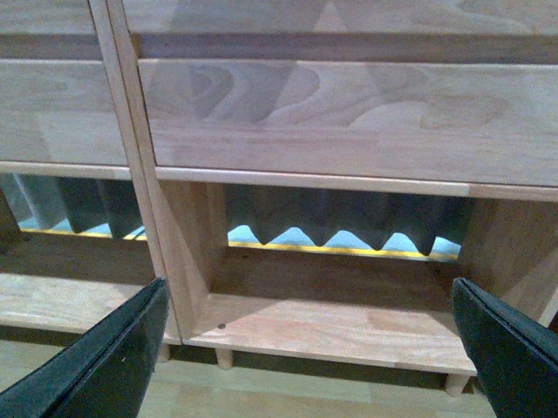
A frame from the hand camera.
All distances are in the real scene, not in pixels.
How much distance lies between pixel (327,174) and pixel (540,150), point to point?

23.8 cm

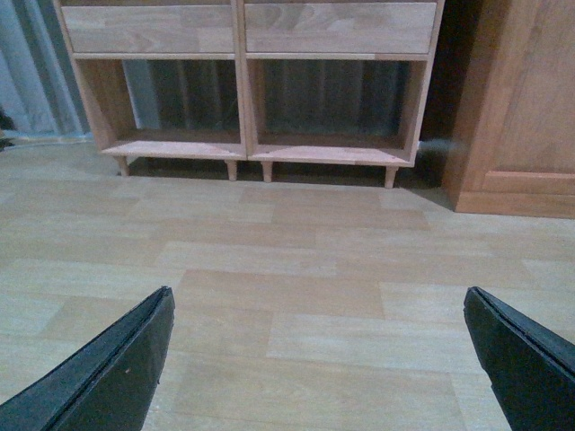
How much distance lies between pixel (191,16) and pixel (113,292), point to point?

83.3 cm

